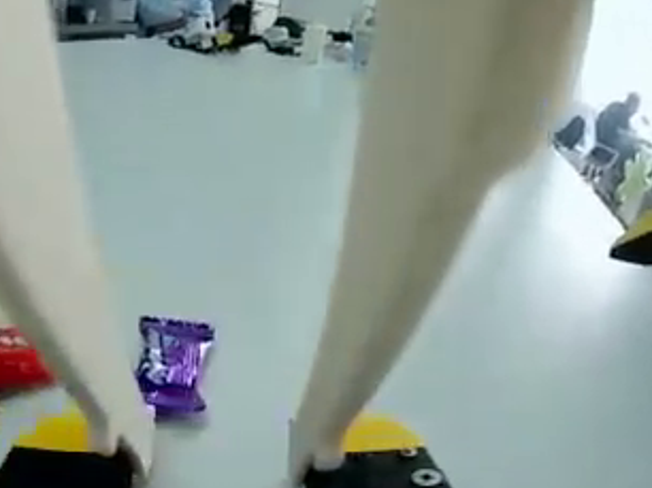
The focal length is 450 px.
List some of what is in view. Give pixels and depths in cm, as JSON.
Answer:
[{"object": "worktop", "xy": [229, 214], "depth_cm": 26.5}]

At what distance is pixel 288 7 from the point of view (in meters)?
4.17

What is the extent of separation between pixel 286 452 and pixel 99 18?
2.78 m

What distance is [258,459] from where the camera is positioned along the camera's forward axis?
126 millimetres

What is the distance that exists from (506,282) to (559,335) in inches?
2.16

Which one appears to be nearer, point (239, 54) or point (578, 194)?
point (578, 194)

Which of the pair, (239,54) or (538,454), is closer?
(538,454)

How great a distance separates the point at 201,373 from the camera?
15.0 cm

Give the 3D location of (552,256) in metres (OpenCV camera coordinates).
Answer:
(0.187, 0.013, 0.335)

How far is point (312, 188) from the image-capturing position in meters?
0.33

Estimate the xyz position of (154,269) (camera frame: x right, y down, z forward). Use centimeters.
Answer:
(-7.8, 1.2, 19.6)

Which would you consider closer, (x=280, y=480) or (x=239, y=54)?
(x=280, y=480)

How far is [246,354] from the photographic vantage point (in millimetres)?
165

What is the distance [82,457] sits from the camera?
77mm

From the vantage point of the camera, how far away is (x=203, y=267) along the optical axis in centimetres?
20.8

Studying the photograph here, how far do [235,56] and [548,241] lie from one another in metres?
0.86

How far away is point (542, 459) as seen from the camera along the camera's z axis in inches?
5.86

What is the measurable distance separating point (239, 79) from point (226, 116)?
0.27m
